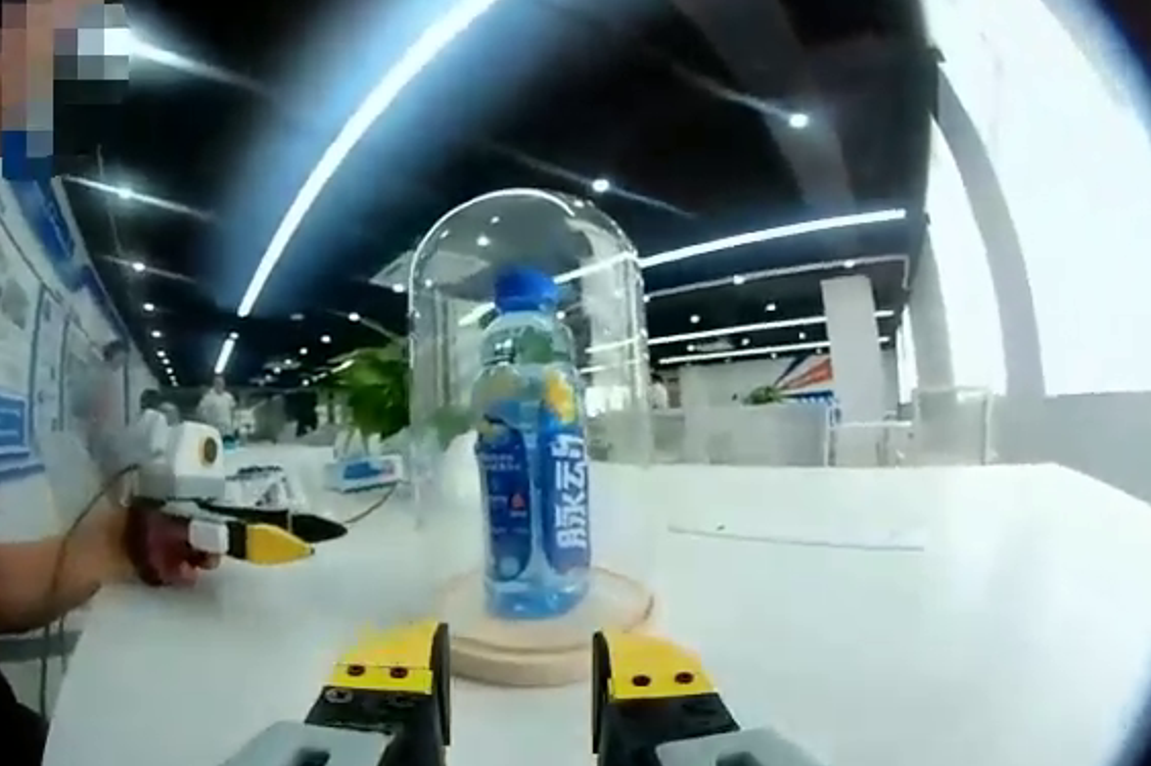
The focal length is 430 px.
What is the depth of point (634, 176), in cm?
292.0
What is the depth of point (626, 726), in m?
0.063
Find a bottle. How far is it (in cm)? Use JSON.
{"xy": [530, 417], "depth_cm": 23.6}
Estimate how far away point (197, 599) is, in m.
0.258
